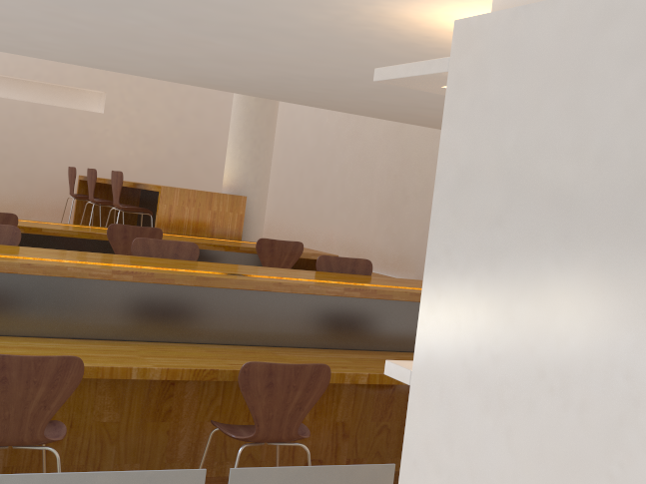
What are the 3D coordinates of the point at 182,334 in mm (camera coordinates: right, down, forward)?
(-643, 422, 4061)

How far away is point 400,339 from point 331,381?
2.86 ft

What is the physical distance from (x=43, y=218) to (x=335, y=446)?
689 cm

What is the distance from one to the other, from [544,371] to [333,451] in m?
3.79

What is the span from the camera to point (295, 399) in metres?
3.45

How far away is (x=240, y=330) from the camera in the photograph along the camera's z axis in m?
4.19

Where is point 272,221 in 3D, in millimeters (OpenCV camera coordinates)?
(-652, -270, 11322)

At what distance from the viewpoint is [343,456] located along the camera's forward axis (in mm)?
4460

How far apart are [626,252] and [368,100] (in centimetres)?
127

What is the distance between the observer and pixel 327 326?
4.41m

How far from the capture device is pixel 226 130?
36.9 feet

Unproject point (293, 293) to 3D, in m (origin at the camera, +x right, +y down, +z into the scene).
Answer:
(-0.15, 0.25, 4.30)

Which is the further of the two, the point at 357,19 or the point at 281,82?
the point at 281,82

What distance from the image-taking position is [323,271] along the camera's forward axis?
532 cm

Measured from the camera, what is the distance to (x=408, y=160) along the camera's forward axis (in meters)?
8.61

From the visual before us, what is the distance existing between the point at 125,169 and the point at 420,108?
9170 millimetres

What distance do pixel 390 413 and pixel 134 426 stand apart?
1.33m

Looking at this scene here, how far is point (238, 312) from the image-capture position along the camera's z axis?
4.18 metres

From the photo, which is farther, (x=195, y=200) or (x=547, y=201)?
(x=195, y=200)

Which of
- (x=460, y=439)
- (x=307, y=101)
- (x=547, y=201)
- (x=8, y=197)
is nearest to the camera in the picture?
(x=547, y=201)

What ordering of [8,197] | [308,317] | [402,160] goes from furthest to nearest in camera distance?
[8,197] > [402,160] > [308,317]

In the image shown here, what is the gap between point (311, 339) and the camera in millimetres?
4369

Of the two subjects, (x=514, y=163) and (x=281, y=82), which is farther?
(x=281, y=82)
